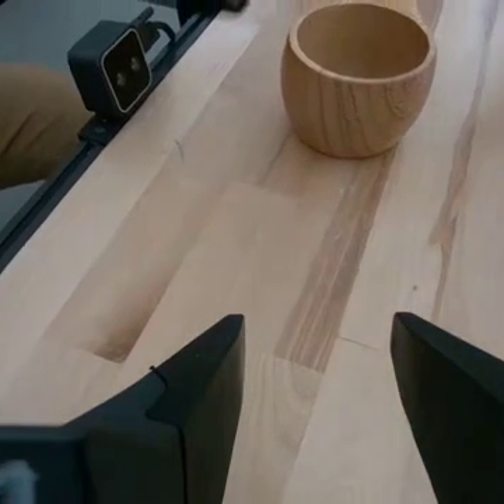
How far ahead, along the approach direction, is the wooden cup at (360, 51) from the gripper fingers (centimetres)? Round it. Around 24 centimetres forward.
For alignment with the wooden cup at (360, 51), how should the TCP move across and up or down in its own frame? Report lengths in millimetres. You'd move 48 millimetres right and 78 millimetres up.
